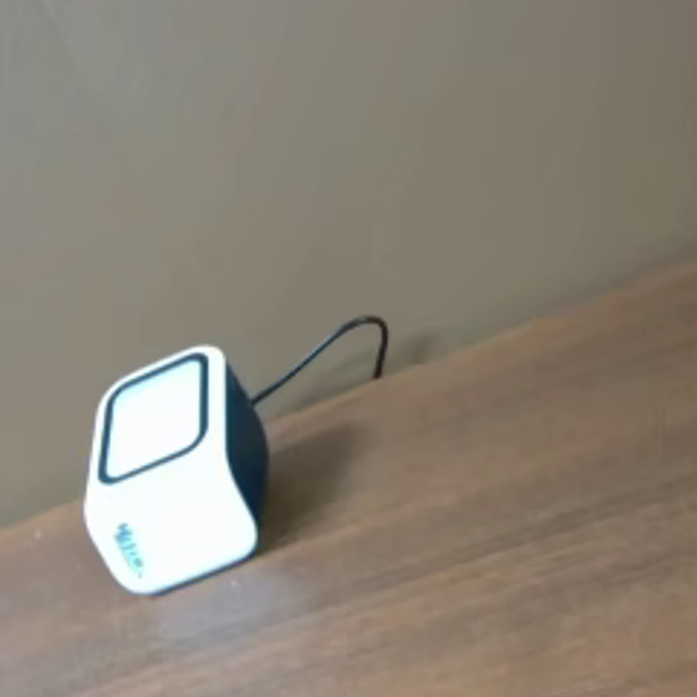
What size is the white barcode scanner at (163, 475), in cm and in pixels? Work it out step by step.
True size ≈ 10.8 cm
Opposite edges: (85, 507), (264, 435)
Apparent size = √((264 − 85)² + (507 − 435)²) = 193 px
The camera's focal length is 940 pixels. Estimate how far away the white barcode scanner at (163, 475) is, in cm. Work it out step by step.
Distance from the camera = focal length × true size / apparent size = 940 × 10.8 / 193 = 52.6 cm
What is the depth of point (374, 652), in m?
0.402
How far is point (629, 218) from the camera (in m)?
0.624
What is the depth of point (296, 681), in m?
0.407
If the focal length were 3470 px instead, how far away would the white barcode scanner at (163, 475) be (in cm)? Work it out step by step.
Distance from the camera = focal length × true size / apparent size = 3470 × 10.8 / 193 = 194.2 cm
